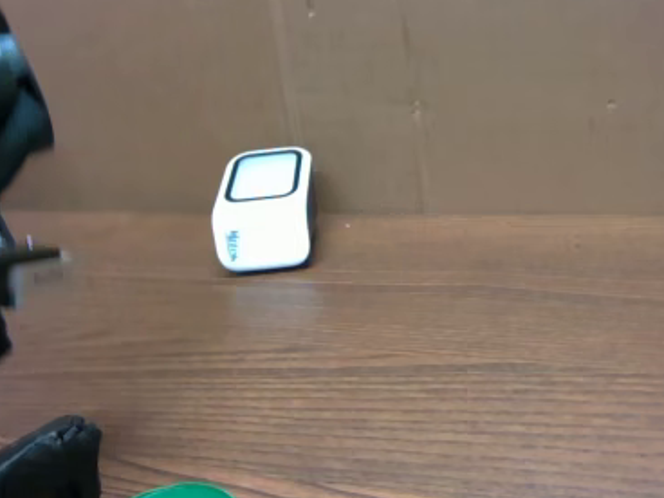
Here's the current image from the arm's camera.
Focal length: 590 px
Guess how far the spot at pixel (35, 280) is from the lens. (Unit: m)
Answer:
0.334 metres
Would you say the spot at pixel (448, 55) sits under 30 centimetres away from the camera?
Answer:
no
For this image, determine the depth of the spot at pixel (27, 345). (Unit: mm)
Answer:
524 millimetres
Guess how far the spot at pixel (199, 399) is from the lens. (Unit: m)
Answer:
0.418 metres
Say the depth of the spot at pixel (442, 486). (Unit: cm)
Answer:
31.4 centimetres
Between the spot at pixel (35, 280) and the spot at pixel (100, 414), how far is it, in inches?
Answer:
5.1 inches
